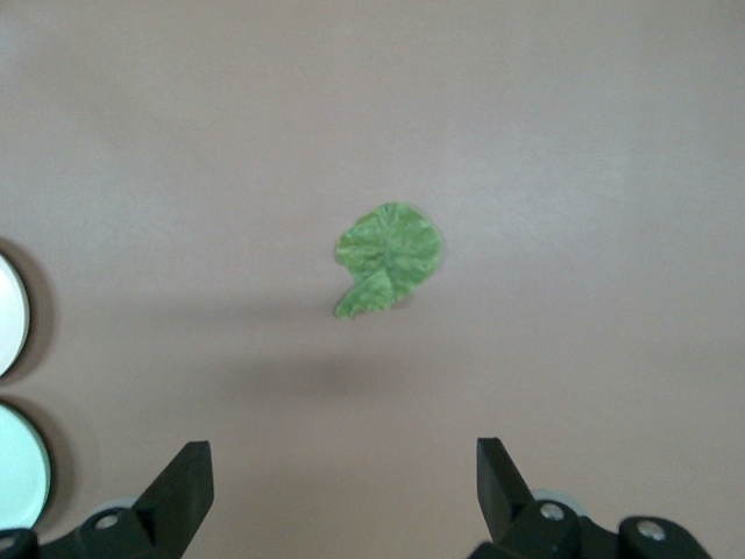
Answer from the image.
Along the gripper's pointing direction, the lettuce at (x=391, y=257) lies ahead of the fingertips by 36 cm.
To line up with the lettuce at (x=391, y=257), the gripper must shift right.
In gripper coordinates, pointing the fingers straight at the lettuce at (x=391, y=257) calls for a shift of 3 cm right and 5 cm up.
